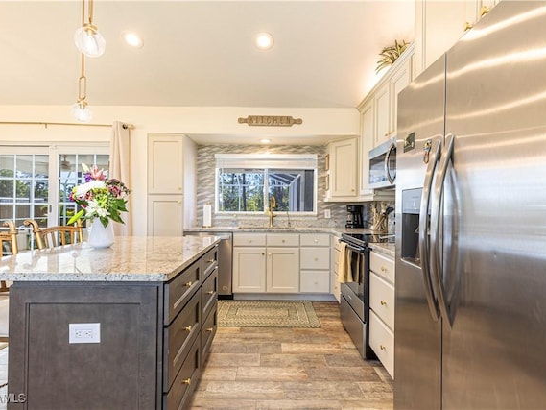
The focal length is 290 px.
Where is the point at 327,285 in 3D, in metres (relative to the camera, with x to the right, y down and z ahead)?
(0.68, 1.01, 3.71)

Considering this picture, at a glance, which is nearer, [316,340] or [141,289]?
[141,289]

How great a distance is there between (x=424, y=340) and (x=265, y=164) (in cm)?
340

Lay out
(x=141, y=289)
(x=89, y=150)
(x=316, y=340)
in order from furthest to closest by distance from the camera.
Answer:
(x=89, y=150) > (x=316, y=340) > (x=141, y=289)

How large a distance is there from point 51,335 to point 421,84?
1780 millimetres

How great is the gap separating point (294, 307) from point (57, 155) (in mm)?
3566

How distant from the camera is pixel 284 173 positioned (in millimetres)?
4337

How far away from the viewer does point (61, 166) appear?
3767 millimetres

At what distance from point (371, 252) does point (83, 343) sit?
75.0 inches

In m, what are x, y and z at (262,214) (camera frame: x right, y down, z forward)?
(-0.16, 0.14, 4.32)

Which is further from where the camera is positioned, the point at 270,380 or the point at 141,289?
the point at 270,380

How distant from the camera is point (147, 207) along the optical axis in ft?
12.0

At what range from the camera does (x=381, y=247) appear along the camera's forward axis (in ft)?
6.88

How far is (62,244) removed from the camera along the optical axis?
7.20 ft

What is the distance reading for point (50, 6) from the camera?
258 centimetres

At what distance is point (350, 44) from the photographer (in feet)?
9.37

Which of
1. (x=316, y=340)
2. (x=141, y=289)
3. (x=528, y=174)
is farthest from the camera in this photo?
(x=316, y=340)

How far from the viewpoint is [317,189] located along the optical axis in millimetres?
4300

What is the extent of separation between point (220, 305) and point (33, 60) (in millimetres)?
3355

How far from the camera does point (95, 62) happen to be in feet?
10.1

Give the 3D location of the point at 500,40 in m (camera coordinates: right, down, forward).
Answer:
(0.59, -0.43, 0.78)

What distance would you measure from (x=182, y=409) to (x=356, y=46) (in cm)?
317
